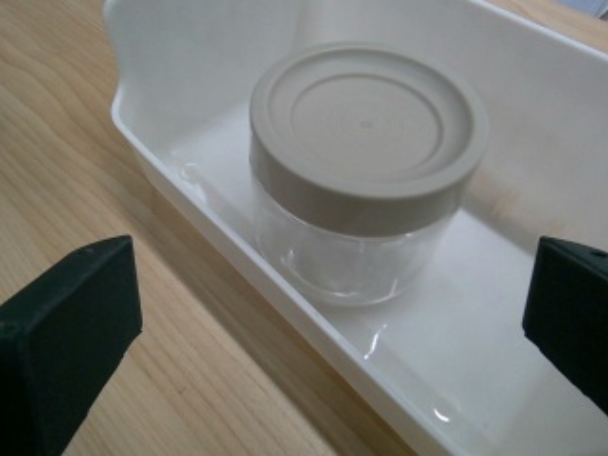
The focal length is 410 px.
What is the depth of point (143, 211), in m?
0.222
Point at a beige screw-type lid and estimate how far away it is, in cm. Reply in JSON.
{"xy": [369, 118], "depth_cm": 14.3}
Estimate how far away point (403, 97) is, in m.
0.148
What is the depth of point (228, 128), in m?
0.256
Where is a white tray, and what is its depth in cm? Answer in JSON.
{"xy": [586, 177], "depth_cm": 18.1}
